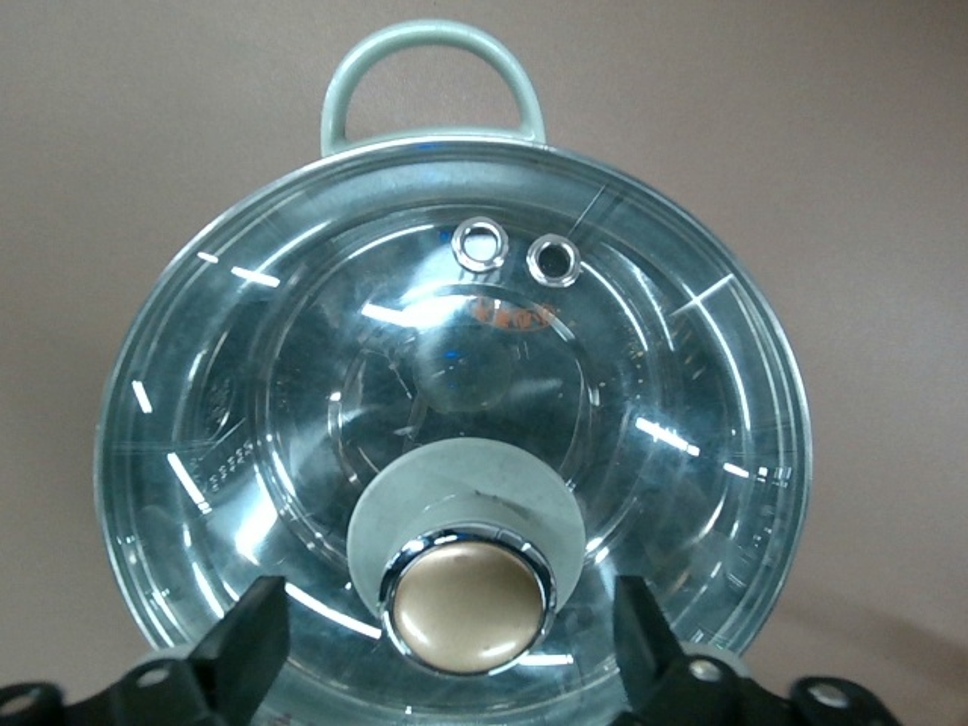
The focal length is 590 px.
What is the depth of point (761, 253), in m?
0.326
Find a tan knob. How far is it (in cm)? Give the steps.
Position in the image: (466, 605)
Endpoints: (419, 660), (514, 552)
Apparent span = sqrt((514 - 419)^2 + (660 - 552)^2) = 144 px
Physical span ≈ 3.7 cm
Depth = focal length * physical span / apparent span = 590 * 3.7 / 144 = 15.2 cm
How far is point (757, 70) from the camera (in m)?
0.301
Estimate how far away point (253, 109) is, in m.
0.288
